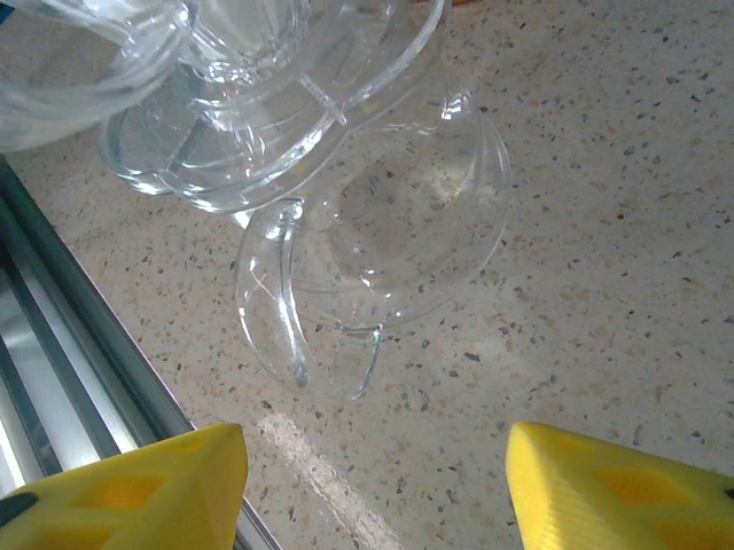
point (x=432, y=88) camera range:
0.211 meters
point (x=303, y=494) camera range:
0.164 meters
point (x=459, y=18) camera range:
0.224 meters
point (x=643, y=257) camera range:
0.150 meters
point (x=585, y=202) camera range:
0.165 meters
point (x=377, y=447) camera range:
0.160 meters
